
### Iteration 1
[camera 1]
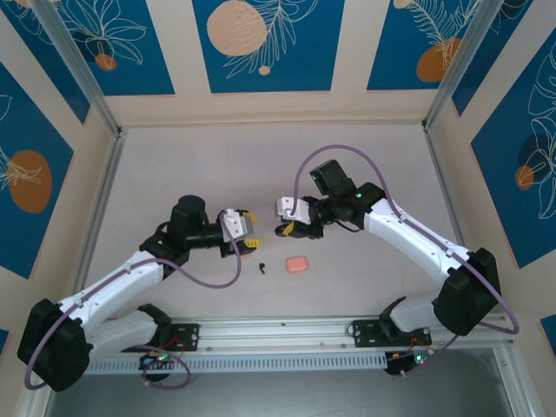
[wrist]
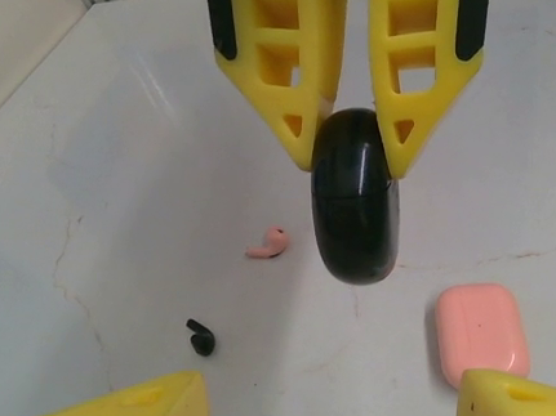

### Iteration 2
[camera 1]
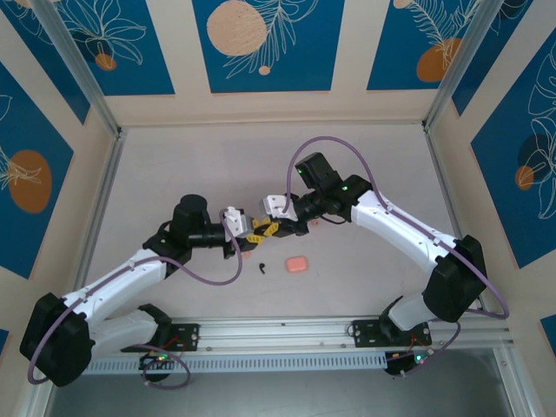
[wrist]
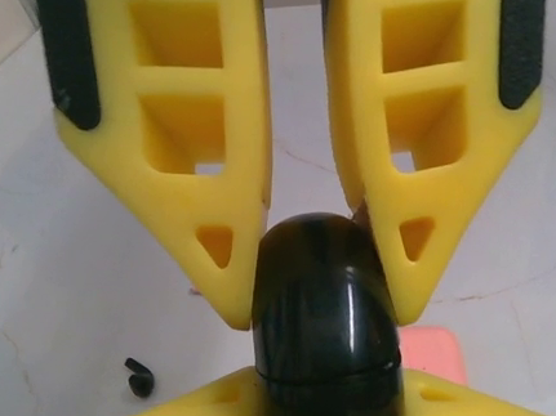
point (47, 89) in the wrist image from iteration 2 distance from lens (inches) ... 24.5
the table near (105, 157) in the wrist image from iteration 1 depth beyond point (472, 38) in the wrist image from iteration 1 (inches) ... 15.7
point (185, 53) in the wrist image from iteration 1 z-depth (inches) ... 23.5
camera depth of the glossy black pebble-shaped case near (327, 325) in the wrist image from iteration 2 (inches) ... 2.4
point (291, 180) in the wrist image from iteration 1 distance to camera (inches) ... 15.9
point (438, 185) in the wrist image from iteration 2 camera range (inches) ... 2.6
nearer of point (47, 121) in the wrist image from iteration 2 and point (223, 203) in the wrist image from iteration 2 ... point (223, 203) in the wrist image from iteration 2
